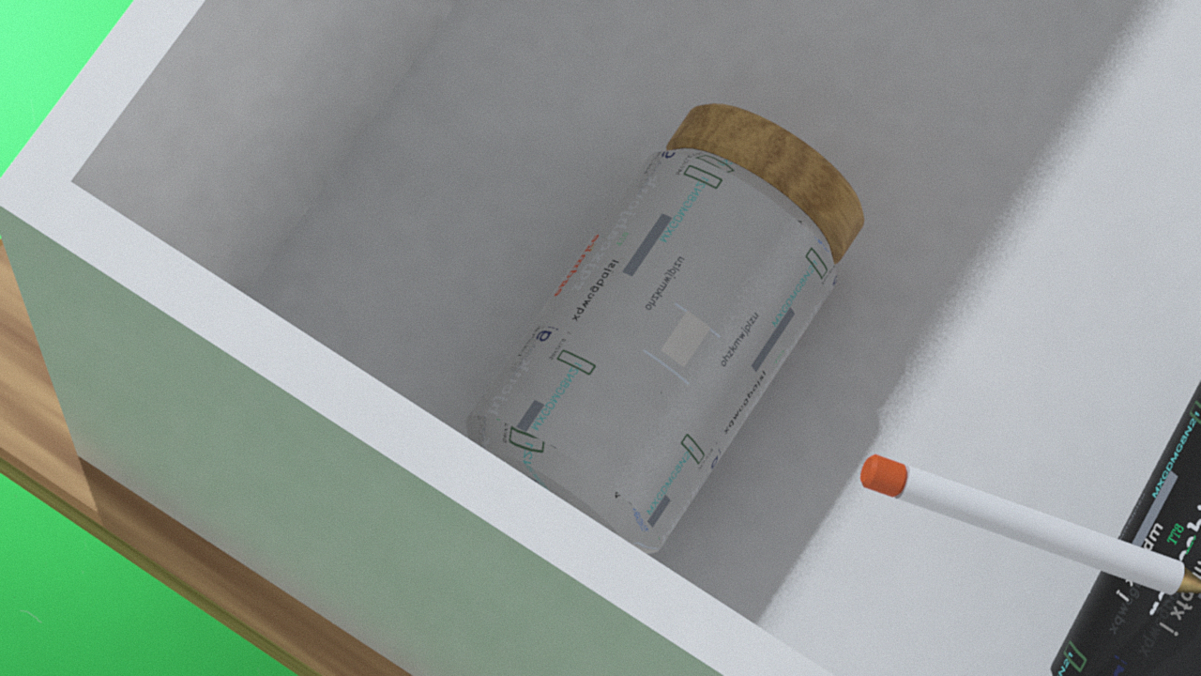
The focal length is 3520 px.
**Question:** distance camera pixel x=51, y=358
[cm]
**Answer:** It's about 85.6 centimeters away.

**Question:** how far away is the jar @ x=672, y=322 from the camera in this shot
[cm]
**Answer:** It's 90.7 centimeters away.

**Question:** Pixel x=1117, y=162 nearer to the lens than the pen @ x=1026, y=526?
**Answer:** no

